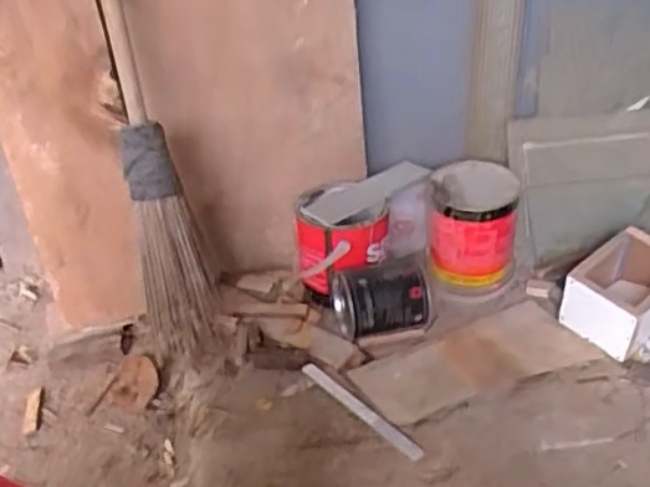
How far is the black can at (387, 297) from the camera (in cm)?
123.0
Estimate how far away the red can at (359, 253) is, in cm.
129.8
